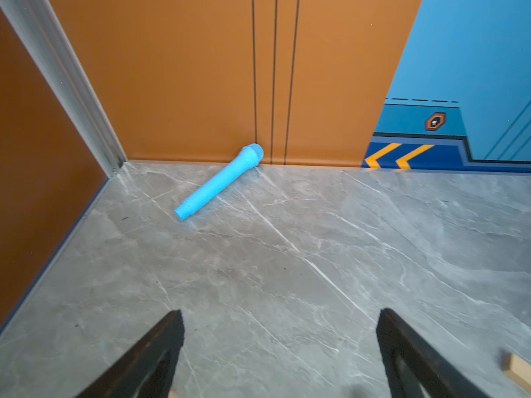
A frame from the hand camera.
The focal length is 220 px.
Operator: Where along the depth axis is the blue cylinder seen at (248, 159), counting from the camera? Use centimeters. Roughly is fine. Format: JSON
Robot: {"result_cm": 50}
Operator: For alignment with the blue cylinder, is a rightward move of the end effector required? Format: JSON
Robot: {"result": false}
